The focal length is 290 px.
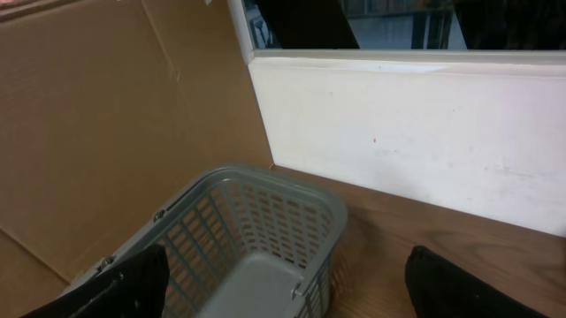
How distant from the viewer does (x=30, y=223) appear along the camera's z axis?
17.62 inches

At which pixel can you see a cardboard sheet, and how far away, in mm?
[107,115], 510 mm

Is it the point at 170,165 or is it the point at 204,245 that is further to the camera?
the point at 170,165

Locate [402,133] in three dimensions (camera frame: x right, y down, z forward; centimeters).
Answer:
(27.3, -6.0, 66.9)

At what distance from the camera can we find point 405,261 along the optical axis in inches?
25.06

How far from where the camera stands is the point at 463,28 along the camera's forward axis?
20.84 inches

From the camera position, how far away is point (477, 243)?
0.636m

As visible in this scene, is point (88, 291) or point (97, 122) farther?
point (97, 122)

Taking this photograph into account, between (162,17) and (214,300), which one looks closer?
(162,17)

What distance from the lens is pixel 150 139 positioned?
23.22 inches

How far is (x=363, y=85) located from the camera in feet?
2.128

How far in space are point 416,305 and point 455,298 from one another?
0.073 ft

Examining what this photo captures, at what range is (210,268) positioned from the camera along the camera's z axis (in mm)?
598

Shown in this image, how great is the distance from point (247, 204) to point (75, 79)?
1.204 ft

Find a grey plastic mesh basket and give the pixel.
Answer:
[264,230]

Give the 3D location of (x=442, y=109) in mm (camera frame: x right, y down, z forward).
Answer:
(323, -102, 587)

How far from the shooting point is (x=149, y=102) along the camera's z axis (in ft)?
1.876

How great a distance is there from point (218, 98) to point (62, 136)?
347 millimetres

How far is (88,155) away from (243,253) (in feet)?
1.232
